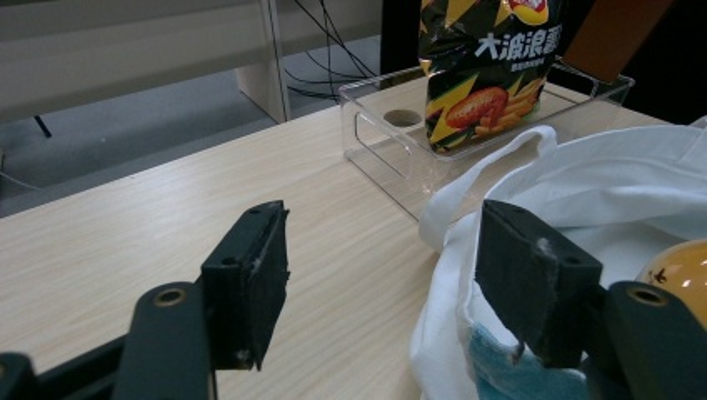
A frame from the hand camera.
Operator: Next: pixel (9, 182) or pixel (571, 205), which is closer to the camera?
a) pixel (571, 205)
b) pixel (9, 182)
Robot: a)
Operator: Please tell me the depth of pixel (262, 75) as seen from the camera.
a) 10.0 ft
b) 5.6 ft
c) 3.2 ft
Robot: b)
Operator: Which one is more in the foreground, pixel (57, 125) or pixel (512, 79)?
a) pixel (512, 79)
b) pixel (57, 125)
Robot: a)
